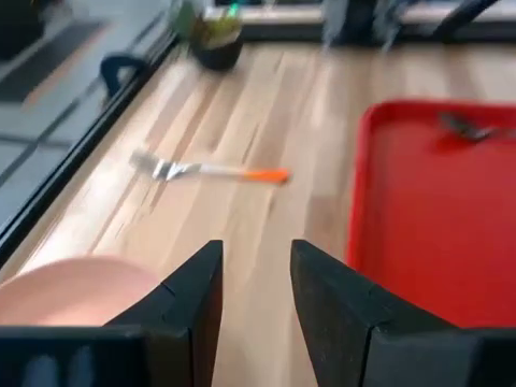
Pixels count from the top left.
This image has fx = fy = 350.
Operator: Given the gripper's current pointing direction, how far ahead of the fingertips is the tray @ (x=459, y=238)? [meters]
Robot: Approx. 0.22 m.
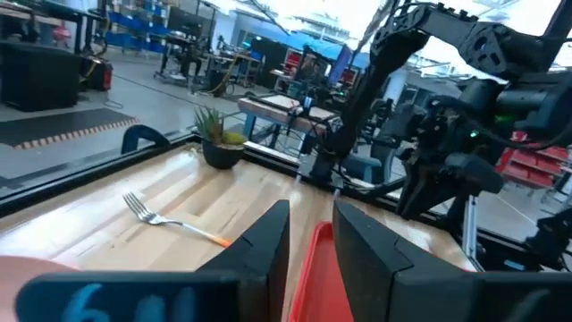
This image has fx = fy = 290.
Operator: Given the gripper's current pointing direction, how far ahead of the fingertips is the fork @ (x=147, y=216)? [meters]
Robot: Approx. 0.28 m.
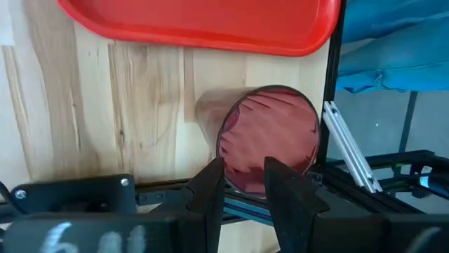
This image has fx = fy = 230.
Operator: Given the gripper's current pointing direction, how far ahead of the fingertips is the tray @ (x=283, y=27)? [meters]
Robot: Approx. 0.26 m.
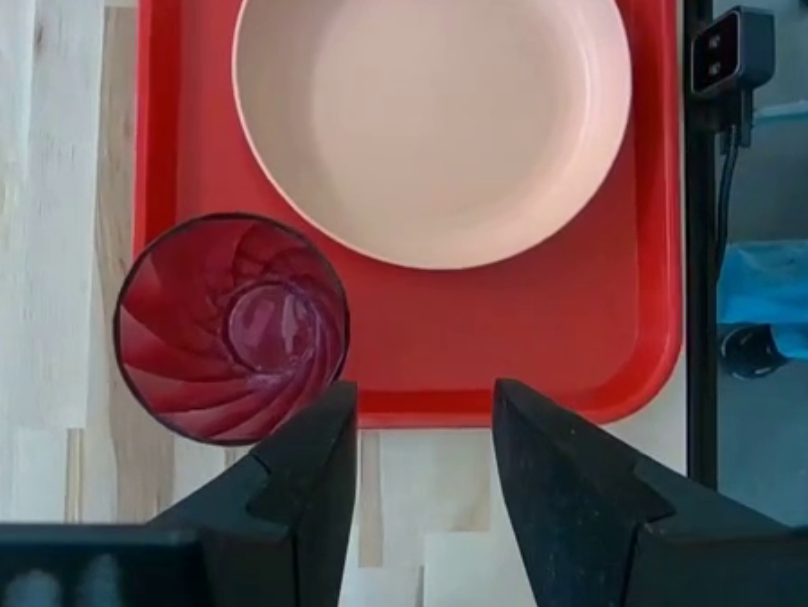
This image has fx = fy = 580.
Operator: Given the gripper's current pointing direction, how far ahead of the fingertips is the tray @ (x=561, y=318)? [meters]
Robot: Approx. 0.28 m.
